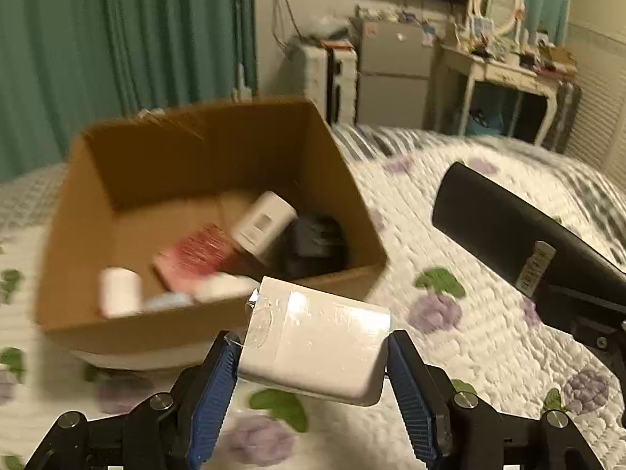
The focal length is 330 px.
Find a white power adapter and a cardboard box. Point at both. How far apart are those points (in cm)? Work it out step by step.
White power adapter: pixel (313, 343), depth ≈ 10.8 cm
Cardboard box: pixel (142, 183), depth ≈ 29.6 cm
Difference across the image ≈ 20.0 cm
Depth difference = 29.6 − 10.8 = 18.8 cm
Straight-line distance = √(difference across the image² + depth difference²) = √(20.0² + 18.8²) = 27.4 cm
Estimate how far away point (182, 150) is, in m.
0.284
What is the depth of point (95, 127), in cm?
22.6
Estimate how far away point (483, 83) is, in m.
1.737
